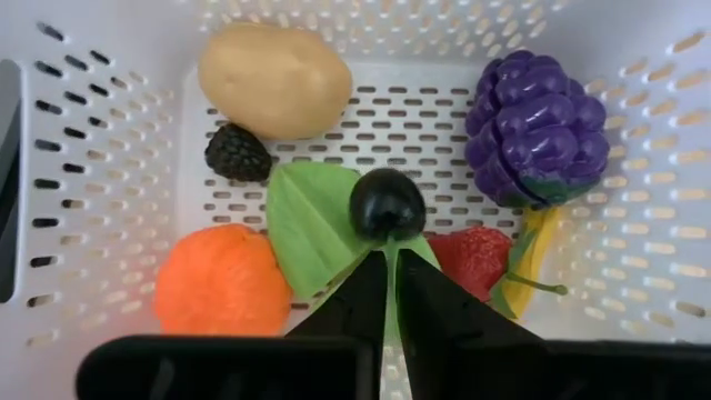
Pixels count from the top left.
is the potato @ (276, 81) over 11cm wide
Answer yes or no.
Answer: No
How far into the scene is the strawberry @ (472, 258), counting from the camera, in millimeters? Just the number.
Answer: 139
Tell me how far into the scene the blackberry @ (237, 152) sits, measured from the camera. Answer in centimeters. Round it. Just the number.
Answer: 14
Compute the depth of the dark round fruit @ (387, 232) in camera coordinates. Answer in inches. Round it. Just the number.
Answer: 4
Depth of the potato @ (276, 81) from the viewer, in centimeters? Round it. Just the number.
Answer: 13
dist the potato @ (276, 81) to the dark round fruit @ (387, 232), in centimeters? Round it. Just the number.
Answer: 7
